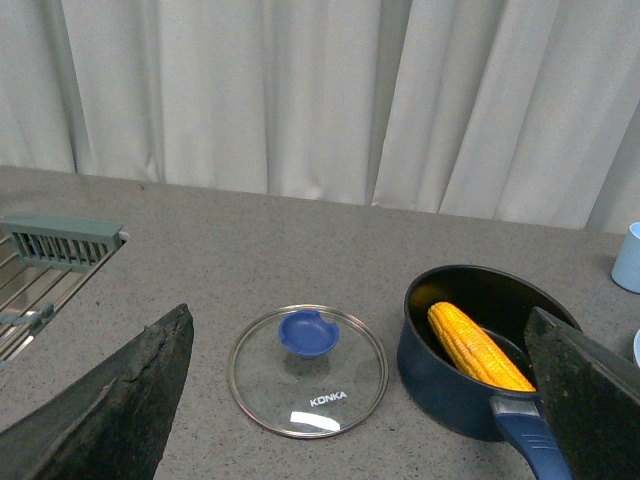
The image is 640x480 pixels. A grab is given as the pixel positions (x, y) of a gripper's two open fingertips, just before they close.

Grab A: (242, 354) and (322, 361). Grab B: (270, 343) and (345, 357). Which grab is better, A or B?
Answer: B

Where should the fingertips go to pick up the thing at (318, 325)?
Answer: [[268, 350], [346, 355]]

